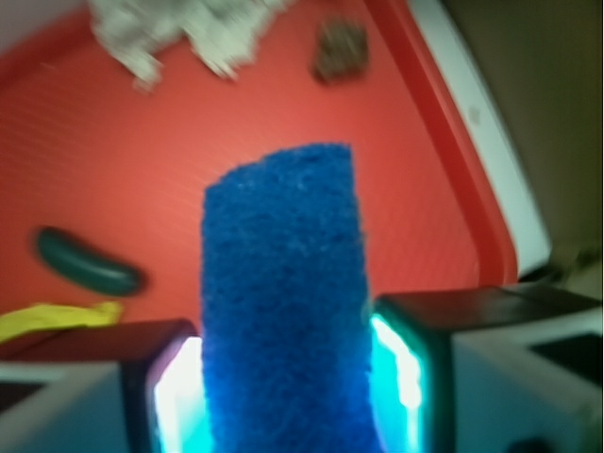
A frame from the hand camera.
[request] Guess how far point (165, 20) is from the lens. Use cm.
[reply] About 18.6 centimeters.
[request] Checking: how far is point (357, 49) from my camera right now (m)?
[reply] That's 0.202 meters.
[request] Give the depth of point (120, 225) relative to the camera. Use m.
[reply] About 0.201 meters from the camera.
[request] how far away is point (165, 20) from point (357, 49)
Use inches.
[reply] Approximately 4.9 inches.
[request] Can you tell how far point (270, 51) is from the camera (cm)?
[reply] Its depth is about 20.7 centimeters.
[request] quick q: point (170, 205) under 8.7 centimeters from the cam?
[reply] No
